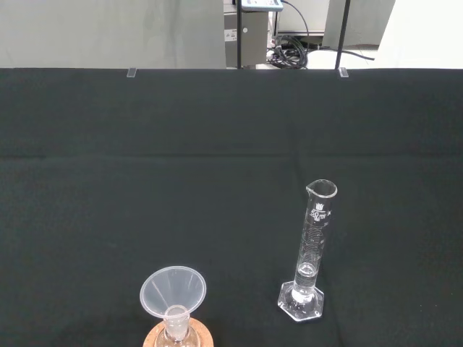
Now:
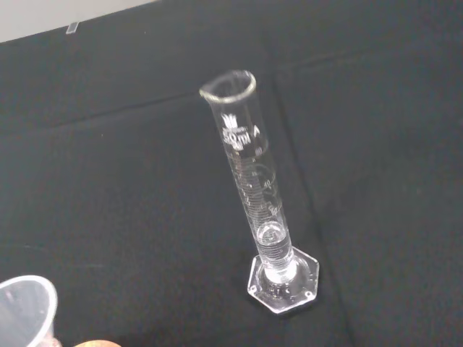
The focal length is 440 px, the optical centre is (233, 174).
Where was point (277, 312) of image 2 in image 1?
[296, 320]
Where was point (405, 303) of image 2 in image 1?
[375, 328]
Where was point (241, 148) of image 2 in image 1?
[318, 220]
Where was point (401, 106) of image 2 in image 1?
[382, 202]
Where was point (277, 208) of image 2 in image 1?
[319, 257]
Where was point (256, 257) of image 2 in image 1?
[283, 283]
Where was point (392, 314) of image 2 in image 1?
[366, 333]
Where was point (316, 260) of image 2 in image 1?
[322, 292]
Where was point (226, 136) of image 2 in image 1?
[312, 213]
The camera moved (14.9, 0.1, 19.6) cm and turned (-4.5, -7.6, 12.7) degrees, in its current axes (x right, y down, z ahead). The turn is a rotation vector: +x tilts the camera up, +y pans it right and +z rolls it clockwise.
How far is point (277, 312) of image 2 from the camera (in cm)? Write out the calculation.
In image 1: (296, 320)
Lens distortion: small
Without the rotation = (296, 320) rotated by (4.5, 7.6, -12.7) degrees = (382, 263)
Disparity in x = 382 - 277 = 105 px
Pixels from centre = 382 - 233 = 149 px
Depth = (focal length · move right - pixels from centre · move ahead) / disparity = (440 · 14.9 - 149 · 19.6) / 105 = (6556 - 2920.4) / 105 = 3635.6 / 105 = 34.6 cm
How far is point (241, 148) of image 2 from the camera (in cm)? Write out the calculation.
In image 1: (318, 220)
Lens distortion: small
Without the rotation = (318, 220) rotated by (4.5, 7.6, -12.7) degrees = (384, 160)
Disparity in x = 384 - 241 = 143 px
Pixels from centre = 384 - 233 = 151 px
Depth = (focal length · move right - pixels from centre · move ahead) / disparity = (440 · 14.9 - 151 · 19.6) / 143 = (6556 - 2959.6) / 143 = 3596.4 / 143 = 25.1 cm
